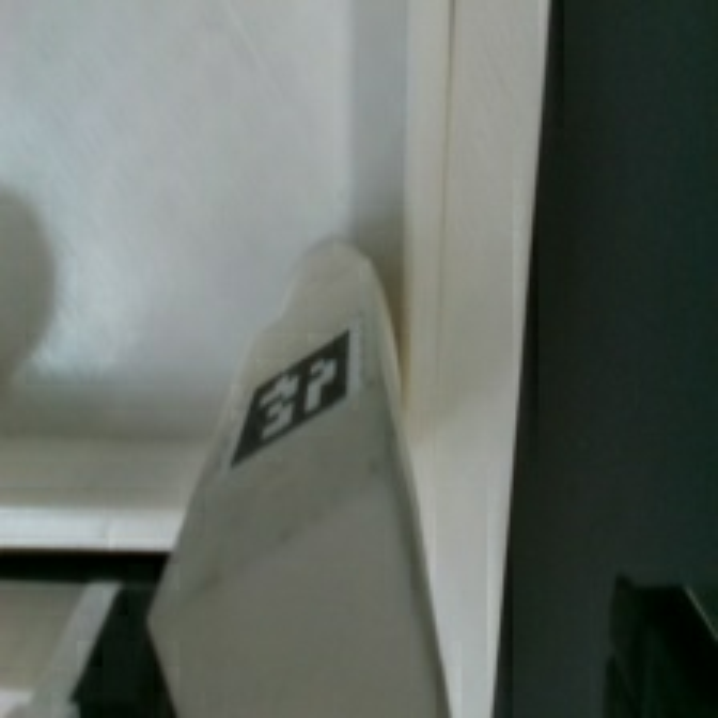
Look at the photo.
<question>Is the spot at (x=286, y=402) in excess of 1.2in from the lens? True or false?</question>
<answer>true</answer>
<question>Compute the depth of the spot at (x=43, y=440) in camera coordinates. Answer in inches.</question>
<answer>~6.1in</answer>
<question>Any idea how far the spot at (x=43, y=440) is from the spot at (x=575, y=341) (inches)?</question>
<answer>~6.4in</answer>
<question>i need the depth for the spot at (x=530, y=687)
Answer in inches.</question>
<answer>~7.0in</answer>
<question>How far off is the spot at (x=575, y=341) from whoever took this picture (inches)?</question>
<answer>~6.1in</answer>
